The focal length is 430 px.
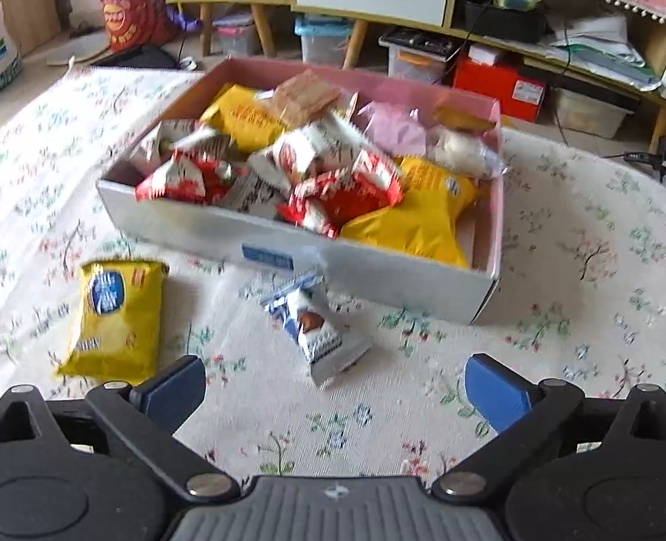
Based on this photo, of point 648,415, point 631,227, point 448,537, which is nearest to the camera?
point 448,537

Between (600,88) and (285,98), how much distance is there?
0.930 metres

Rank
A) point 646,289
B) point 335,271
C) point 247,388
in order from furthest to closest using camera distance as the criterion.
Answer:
point 646,289 > point 335,271 > point 247,388

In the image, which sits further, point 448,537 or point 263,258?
point 263,258

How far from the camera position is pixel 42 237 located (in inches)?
11.08

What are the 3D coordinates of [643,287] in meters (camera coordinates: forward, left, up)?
(0.264, -0.236, -0.014)

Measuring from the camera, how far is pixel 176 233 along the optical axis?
0.256m

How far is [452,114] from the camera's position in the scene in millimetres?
285

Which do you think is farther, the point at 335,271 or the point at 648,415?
the point at 335,271

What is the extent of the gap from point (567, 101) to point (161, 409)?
110.8 cm

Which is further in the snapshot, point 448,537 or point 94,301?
point 94,301

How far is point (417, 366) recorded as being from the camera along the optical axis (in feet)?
0.744

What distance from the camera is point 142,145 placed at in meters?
0.258

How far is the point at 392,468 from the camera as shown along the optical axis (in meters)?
0.192

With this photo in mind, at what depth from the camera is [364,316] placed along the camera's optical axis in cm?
24.5

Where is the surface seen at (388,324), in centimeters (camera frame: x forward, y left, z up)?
(24.2, -3.1, -3.1)

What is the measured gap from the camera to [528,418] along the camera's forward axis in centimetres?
7.4

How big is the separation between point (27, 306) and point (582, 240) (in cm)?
40.9

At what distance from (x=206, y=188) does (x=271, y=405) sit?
0.130 metres

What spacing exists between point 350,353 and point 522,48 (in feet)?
2.971

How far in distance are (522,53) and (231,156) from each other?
0.842 metres

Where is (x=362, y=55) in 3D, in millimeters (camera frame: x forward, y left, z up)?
(1059, -79, 580)

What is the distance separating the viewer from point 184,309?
0.246 metres
